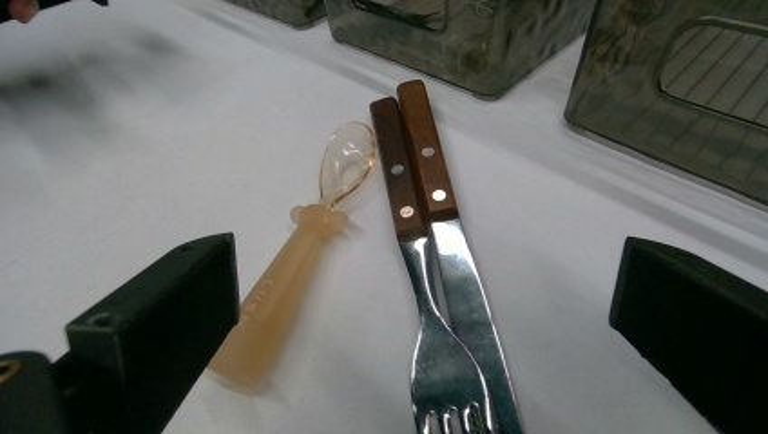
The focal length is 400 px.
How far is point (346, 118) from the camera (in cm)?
22.9
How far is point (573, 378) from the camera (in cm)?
12.3
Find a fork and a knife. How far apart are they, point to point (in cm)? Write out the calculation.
Fork: pixel (450, 389), depth ≈ 12.4 cm
Knife: pixel (473, 328), depth ≈ 13.7 cm
Offset in the image plane ≈ 1.9 cm
Depth offset = 13.7 - 12.4 = 1.3 cm
Distance = √(offset in the image plane² + depth offset²) = √(1.9² + 1.3²) = 2.3 cm
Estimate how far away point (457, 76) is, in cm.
22.7
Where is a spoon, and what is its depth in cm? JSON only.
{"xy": [241, 362], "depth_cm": 12.7}
